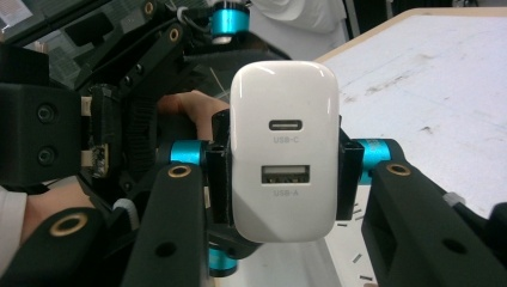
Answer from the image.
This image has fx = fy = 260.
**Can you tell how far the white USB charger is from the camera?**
Its depth is about 8.7 cm.

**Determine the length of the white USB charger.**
Around 6.1 cm long.

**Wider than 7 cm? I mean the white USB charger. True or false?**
False.

